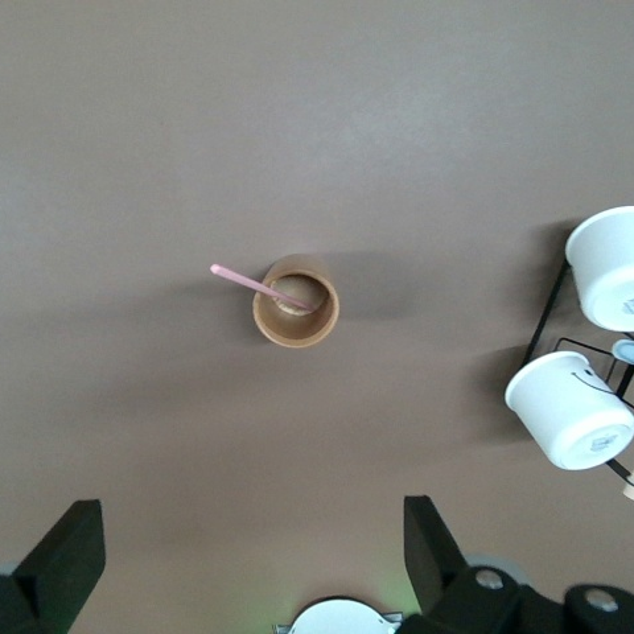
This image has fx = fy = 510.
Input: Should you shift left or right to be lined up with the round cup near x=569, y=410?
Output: Right!
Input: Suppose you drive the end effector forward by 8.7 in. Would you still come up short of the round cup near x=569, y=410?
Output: yes
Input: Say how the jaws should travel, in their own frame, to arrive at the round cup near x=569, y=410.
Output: 10.9 in right, 2.5 in down, 12.1 in forward
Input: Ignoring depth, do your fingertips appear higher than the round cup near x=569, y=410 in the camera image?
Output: No
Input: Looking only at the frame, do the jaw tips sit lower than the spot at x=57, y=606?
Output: No
